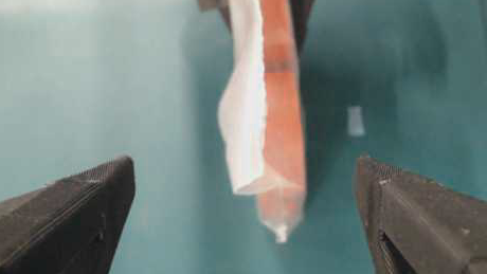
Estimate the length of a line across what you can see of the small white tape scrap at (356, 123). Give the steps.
Actual size ≈ 2.0 cm
Edge pixels: (356, 106), (356, 137)
Size in pixels = 137 - 106 = 31 px
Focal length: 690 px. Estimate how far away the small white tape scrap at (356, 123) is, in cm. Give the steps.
Distance from the camera = focal length × actual size / size in pixels = 690 × 2.0 / 31 = 44.5 cm
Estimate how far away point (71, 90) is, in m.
0.443
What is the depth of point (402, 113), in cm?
42.3
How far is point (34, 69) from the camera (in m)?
0.449
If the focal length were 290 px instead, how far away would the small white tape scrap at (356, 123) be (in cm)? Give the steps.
Distance from the camera = focal length × actual size / size in pixels = 290 × 2.0 / 31 = 18.7 cm
